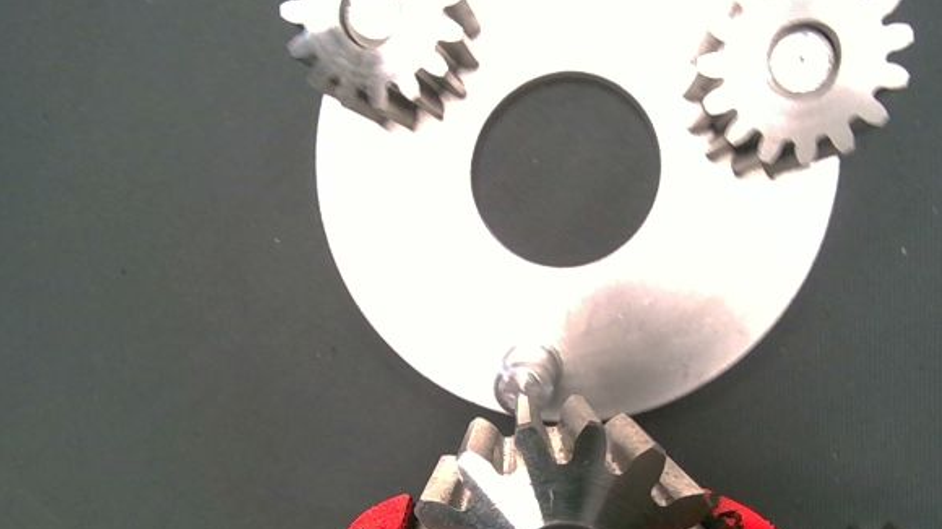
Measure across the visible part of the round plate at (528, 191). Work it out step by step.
True size ≈ 13.3 cm
Opposite edges: (319, 191), (833, 191)
Size in the image = 833 − 319 = 514 px
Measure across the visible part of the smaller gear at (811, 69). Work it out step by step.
True size ≈ 4.0 cm
Opposite edges: (697, 69), (903, 69)
Size in the image = 903 − 697 = 206 px
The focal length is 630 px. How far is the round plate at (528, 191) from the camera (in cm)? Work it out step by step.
Distance from the camera = focal length × true size ÷ size in the image = 630 × 13.3 ÷ 514 = 16.3 cm
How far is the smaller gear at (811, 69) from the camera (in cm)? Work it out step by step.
Distance from the camera = focal length × true size ÷ size in the image = 630 × 4.0 ÷ 206 = 12.2 cm
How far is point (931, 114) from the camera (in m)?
0.155
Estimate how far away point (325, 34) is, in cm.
13.6
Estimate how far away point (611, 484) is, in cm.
7.7
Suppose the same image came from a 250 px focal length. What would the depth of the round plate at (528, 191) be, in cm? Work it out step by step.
Distance from the camera = focal length × true size ÷ size in the image = 250 × 13.3 ÷ 514 = 6.5 cm
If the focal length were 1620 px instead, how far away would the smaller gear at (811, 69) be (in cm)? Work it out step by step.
Distance from the camera = focal length × true size ÷ size in the image = 1620 × 4.0 ÷ 206 = 31.5 cm
